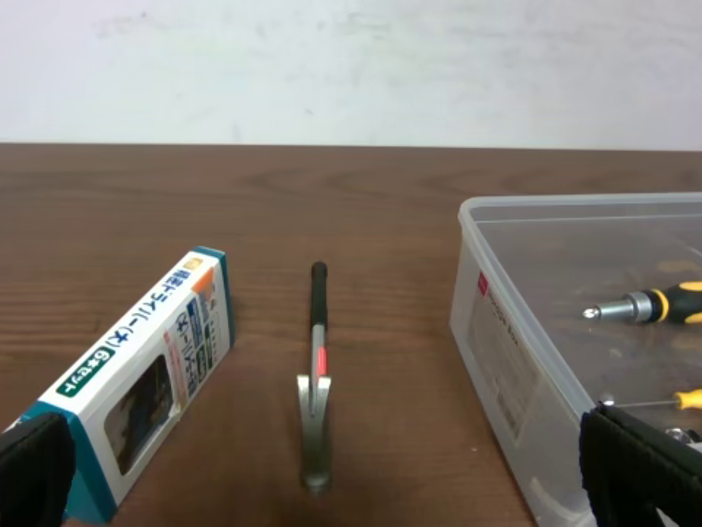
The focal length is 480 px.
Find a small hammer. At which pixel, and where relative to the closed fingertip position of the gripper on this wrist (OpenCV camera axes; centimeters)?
(315,382), offset (-1.6, 2.5, 14.1)

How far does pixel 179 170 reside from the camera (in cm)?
53.4

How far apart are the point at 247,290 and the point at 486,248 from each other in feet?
0.636

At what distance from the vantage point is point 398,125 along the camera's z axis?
0.597 metres

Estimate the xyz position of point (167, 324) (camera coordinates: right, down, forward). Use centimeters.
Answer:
(-9.3, 3.1, 23.8)

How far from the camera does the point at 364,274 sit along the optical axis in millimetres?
403

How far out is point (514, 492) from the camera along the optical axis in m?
0.255

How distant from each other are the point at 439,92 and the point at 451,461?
447 mm

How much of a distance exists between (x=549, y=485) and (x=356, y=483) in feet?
0.318

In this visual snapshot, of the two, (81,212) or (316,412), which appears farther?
(81,212)

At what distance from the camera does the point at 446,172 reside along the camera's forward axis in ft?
1.853

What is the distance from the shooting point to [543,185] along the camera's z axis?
54.9 cm

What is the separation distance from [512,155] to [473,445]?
43.8 cm

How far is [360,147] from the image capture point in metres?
0.611

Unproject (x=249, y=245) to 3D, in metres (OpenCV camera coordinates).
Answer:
(-0.092, -0.017, 0.427)

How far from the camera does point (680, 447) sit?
7.6 cm

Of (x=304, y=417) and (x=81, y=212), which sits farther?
(x=81, y=212)

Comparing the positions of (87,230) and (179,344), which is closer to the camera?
(179,344)
